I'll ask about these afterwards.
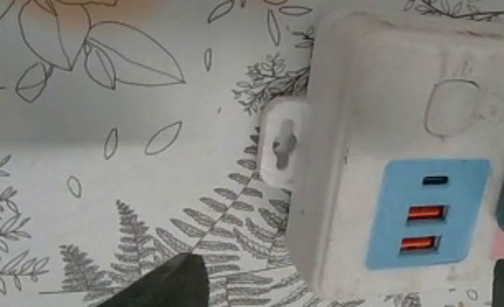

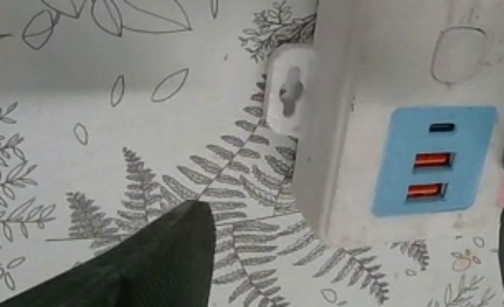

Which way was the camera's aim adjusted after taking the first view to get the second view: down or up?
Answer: Down.
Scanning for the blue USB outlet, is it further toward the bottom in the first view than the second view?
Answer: Yes.
